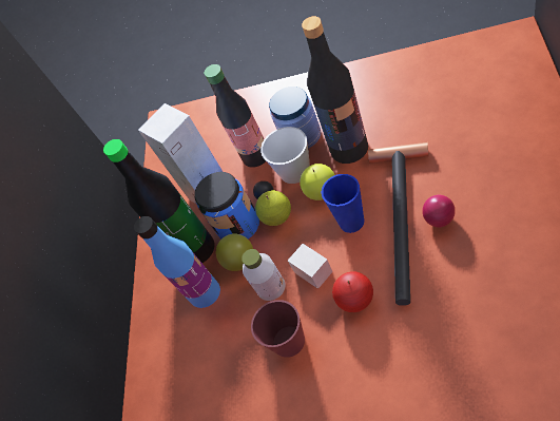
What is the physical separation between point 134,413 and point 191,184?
0.410 meters

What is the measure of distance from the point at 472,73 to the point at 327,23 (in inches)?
68.92

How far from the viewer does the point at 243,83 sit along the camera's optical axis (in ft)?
9.103

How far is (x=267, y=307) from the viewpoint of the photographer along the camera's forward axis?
3.139 feet

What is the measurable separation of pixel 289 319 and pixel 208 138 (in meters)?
0.494

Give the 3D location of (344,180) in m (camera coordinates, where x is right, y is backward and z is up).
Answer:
(0.110, -1.031, 0.050)

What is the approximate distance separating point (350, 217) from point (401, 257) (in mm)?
111

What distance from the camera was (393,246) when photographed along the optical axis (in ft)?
3.383

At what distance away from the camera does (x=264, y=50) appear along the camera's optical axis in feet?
9.391

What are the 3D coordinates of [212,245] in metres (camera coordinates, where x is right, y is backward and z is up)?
(-0.126, -1.136, -0.066)

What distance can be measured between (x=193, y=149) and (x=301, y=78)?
361 mm

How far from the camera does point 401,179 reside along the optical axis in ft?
3.526

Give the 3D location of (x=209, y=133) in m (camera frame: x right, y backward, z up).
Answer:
(-0.150, -1.317, 0.164)

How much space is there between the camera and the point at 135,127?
2.819m

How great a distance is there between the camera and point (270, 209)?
1.084m

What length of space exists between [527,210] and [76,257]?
2.926 ft

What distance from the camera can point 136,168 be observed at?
94.8 cm

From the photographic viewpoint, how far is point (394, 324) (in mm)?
951
